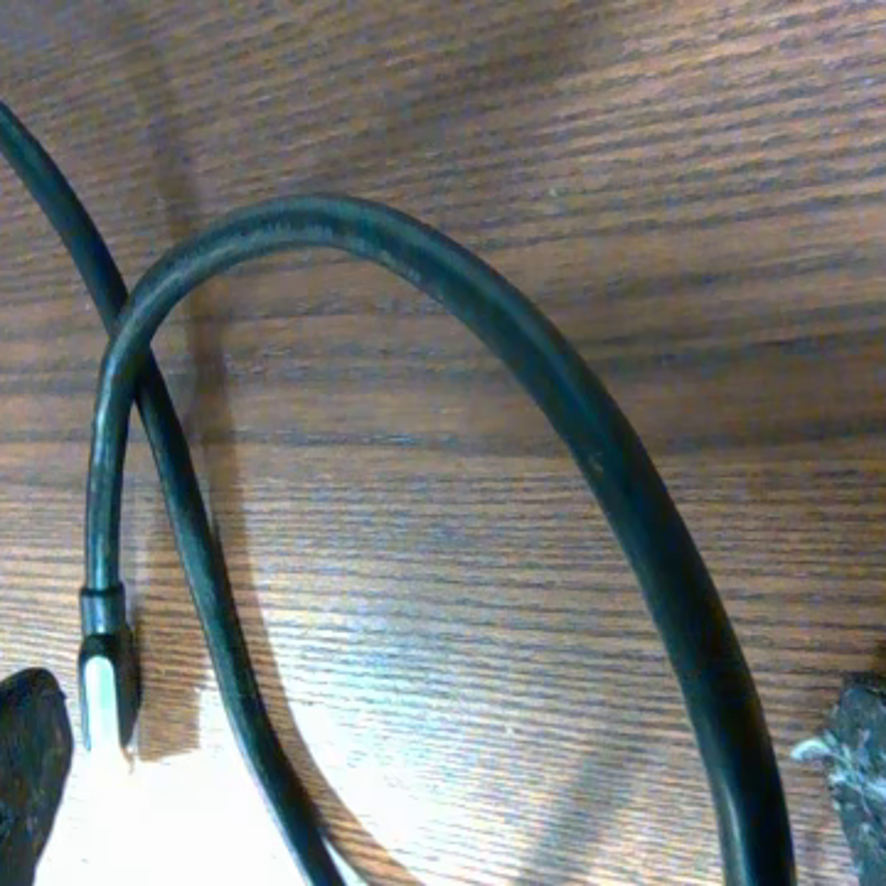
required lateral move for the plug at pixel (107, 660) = Left.
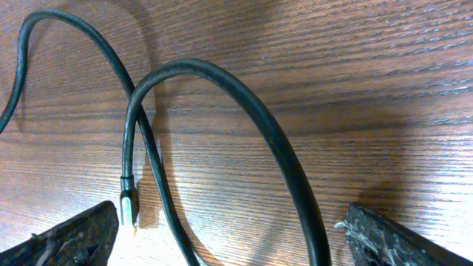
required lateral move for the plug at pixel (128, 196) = Left.
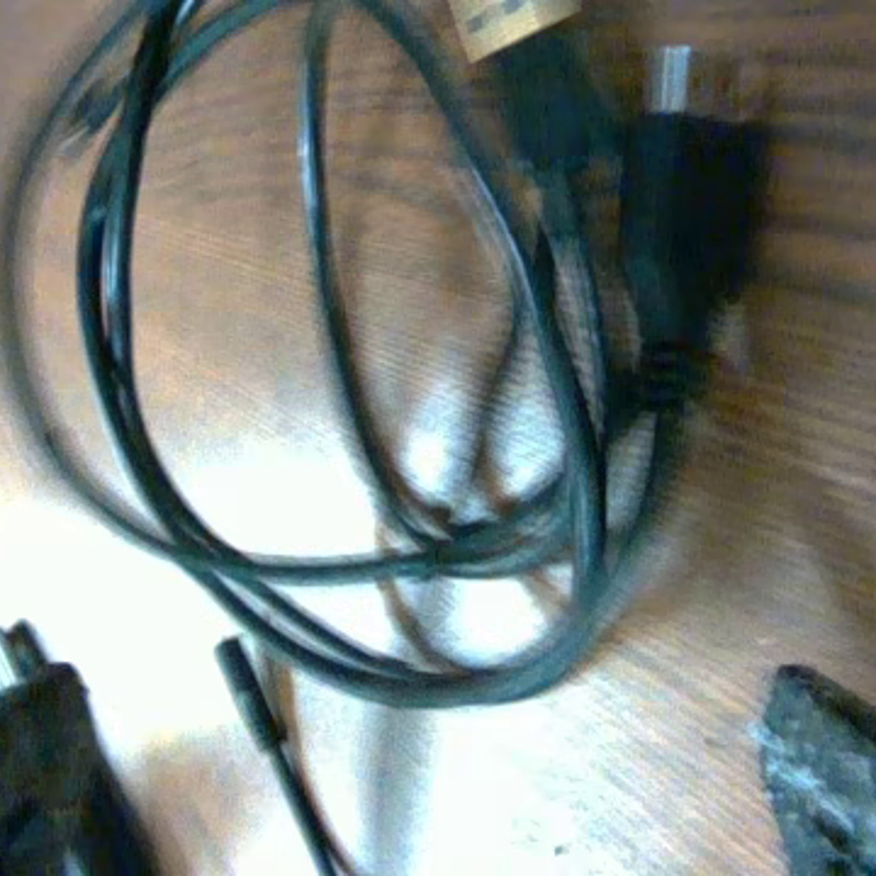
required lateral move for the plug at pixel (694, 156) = Right.
